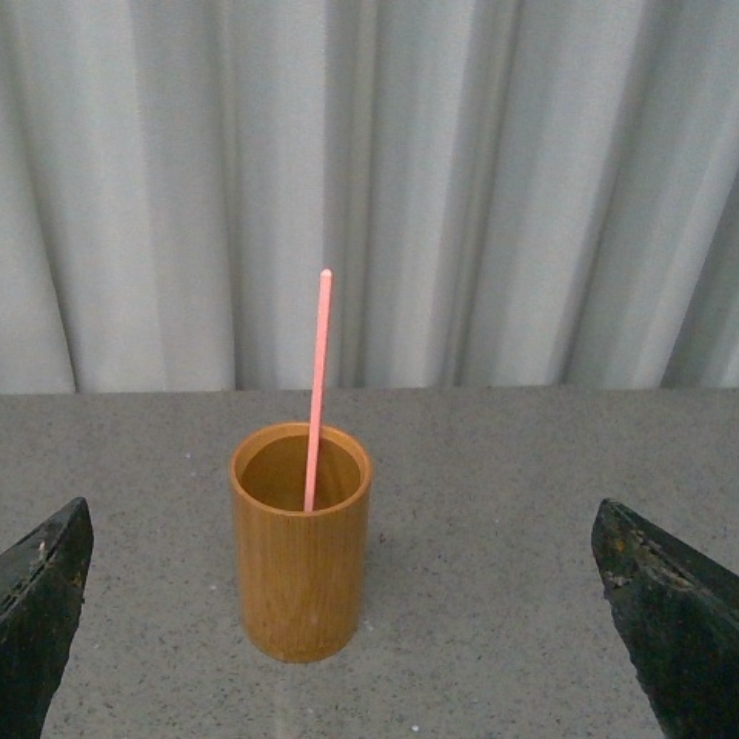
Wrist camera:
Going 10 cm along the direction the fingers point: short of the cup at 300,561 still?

Yes.

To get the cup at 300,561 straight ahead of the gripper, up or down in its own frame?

Down.

